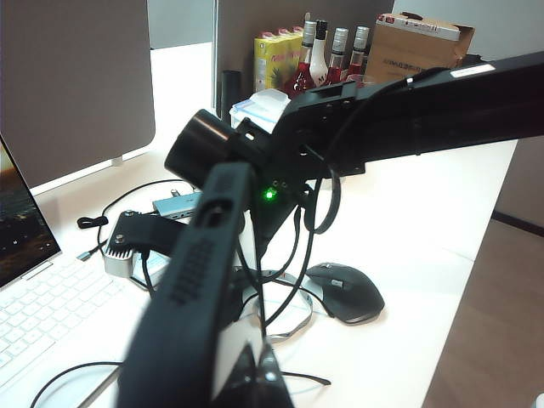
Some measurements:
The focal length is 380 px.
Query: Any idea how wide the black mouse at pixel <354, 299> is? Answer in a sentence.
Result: To grasp the black mouse at pixel <354, 299>, the gripper must open about 7.3 cm.
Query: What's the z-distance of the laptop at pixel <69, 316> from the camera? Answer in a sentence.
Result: The laptop at pixel <69, 316> is at a depth of 48.6 cm.
